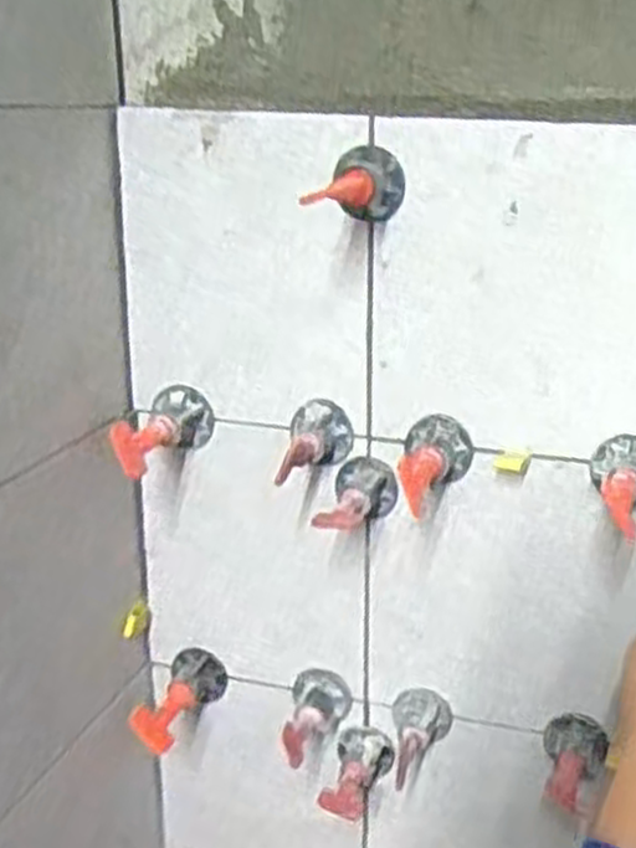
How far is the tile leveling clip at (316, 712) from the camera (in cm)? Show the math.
Endpoints: (321, 668), (297, 769)
Real size ≈ 5.4 cm
Apparent size = √((321 − 297)² + (769 − 668)²) = 104 px
Focal length ≈ 940 px
Depth = focal length × real size / apparent size = 940 × 5.4 / 104 = 48.8 cm
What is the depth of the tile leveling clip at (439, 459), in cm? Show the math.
Endpoints: (401, 489), (464, 428)
Real size ≈ 4.0 cm
Apparent size = √((464 − 401)² + (489 − 428)²) = 88 px
Depth = focal length × real size / apparent size = 940 × 4.0 / 88 = 42.7 cm
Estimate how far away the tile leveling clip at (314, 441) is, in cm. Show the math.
Endpoints: (337, 404), (276, 485)
Real size ≈ 4.8 cm
Apparent size = √((337 − 276)² + (485 − 404)²) = 101 px
Depth = focal length × real size / apparent size = 940 × 4.8 / 101 = 44.7 cm
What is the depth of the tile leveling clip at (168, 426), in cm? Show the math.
Endpoints: (114, 453), (210, 404)
Real size ≈ 5.2 cm
Apparent size = √((210 − 114)² + (453 − 404)²) = 108 px
Depth = focal length × real size / apparent size = 940 × 5.2 / 108 = 45.3 cm
